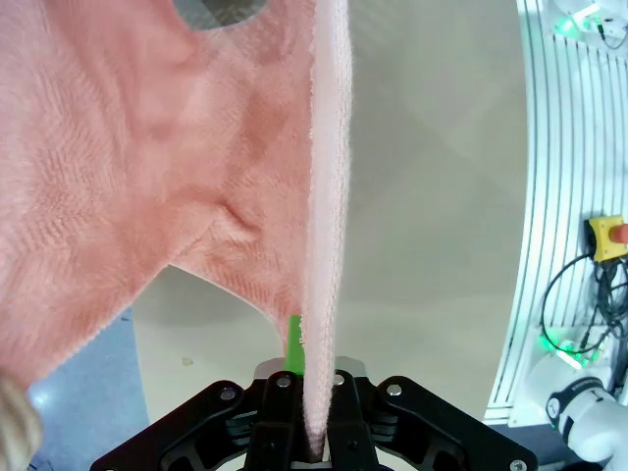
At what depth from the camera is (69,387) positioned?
1.715 meters

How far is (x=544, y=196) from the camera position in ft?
1.859

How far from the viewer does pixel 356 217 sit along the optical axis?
0.474 meters

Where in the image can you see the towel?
[148, 177]

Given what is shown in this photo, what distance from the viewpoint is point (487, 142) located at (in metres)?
0.436

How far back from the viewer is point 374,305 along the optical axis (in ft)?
1.603

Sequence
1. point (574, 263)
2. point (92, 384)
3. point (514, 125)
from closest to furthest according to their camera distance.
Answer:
point (514, 125)
point (574, 263)
point (92, 384)

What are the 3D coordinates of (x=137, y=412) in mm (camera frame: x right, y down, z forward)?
(-980, 957, 1666)

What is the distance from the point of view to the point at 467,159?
17.46 inches

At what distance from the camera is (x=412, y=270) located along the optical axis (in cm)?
47.5

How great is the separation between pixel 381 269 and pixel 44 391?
2493mm

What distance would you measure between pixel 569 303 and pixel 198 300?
701mm

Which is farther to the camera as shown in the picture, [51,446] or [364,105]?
[51,446]

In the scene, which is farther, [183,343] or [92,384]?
[92,384]

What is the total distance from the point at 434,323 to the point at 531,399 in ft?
1.211

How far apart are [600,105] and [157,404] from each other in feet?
3.439

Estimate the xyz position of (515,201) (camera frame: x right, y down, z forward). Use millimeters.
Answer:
(284, -56, 442)

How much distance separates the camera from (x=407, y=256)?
47.3cm
